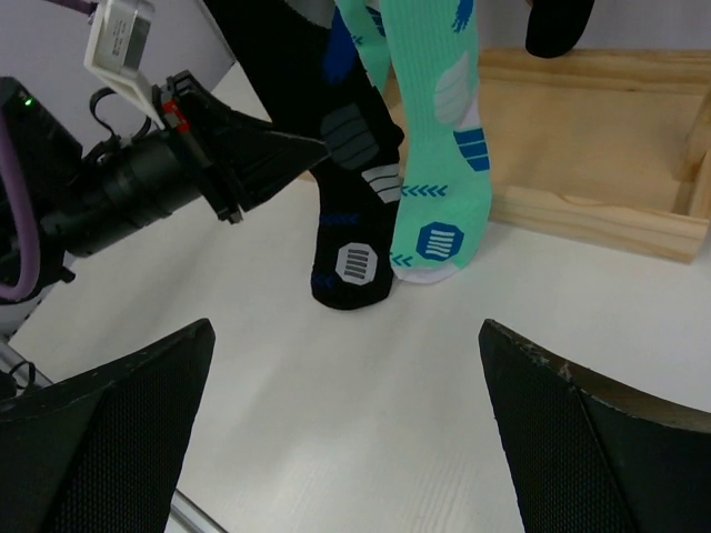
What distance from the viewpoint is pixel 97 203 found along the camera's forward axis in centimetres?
28.8

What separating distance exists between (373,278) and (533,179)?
0.222 metres

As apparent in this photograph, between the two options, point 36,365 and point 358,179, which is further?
point 36,365

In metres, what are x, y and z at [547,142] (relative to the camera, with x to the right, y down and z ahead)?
(0.232, -0.155, 0.524)

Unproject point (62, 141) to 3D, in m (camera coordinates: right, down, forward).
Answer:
(-0.183, -0.080, 0.269)

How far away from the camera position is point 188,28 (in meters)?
0.869

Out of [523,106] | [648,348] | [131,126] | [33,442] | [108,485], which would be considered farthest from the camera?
[131,126]

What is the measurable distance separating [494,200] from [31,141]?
1.312ft

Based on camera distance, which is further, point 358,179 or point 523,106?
point 523,106

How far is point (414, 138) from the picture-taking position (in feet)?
1.181

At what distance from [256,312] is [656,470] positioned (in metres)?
0.512

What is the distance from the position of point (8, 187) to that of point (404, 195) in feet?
0.956

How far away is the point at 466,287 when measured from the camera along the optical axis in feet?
1.535

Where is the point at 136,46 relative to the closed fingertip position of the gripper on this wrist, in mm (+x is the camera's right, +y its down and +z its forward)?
(-124, -151, 102)

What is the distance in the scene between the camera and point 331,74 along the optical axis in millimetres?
310

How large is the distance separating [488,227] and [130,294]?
515 millimetres

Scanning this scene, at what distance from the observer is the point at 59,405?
76 mm

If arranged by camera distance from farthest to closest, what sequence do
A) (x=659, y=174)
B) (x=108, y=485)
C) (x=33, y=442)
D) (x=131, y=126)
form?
(x=131, y=126), (x=659, y=174), (x=108, y=485), (x=33, y=442)

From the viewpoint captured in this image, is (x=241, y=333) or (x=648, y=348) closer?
(x=648, y=348)

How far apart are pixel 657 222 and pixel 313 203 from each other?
402 mm

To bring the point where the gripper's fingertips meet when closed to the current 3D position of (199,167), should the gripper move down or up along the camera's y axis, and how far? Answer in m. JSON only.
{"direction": "up", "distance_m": 0.089}

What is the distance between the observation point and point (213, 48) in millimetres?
926

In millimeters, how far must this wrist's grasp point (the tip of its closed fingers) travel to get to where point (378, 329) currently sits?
334

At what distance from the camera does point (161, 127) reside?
0.274 metres

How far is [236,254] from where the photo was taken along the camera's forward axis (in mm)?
611

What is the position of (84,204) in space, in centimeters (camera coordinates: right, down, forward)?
(-18.0, -4.4, 28.7)

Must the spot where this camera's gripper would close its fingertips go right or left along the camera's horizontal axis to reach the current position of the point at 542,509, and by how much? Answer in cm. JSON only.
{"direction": "right", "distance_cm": 4.8}
